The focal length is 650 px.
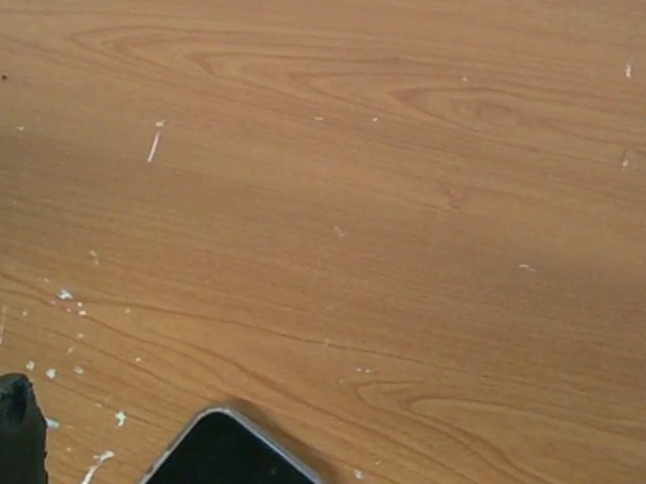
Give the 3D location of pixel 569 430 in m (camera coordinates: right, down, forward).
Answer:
(0.113, 0.086, 0.298)

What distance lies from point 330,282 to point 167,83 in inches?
7.45

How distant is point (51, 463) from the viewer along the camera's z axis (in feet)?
1.013

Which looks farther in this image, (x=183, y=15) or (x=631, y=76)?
(x=183, y=15)

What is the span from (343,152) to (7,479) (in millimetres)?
319

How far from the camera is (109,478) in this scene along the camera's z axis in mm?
304

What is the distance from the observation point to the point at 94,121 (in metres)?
0.420

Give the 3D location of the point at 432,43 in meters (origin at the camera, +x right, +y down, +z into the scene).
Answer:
(0.076, -0.138, 0.436)

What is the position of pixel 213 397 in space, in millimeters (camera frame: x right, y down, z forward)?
(-52, 74, 319)

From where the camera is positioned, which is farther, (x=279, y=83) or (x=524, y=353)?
(x=279, y=83)

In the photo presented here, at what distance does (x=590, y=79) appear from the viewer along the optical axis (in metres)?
0.409

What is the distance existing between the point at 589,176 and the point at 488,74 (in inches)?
3.88

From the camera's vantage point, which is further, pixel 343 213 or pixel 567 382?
pixel 343 213

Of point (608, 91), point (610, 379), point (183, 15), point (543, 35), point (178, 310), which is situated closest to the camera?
point (610, 379)

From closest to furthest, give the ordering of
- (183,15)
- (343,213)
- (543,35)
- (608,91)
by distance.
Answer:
(343,213) → (608,91) → (543,35) → (183,15)

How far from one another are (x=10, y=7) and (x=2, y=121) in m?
0.121

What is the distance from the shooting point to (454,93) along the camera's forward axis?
0.411m

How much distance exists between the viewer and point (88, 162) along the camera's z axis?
0.402m

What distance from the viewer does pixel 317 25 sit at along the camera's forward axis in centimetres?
45.3

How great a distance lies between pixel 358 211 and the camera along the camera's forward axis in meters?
0.369

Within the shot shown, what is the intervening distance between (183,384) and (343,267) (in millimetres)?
100

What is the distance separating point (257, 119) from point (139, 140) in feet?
0.248

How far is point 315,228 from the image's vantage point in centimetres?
36.5
